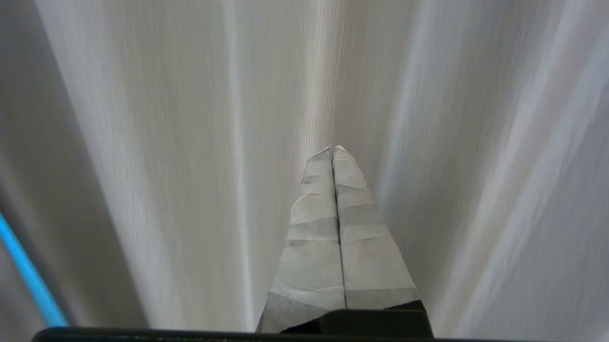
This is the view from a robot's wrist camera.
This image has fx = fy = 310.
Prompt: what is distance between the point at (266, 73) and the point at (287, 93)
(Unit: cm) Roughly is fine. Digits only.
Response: 3

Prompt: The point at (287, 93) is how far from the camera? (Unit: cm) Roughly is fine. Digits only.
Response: 33

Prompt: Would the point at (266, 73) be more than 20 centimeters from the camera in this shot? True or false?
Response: True.

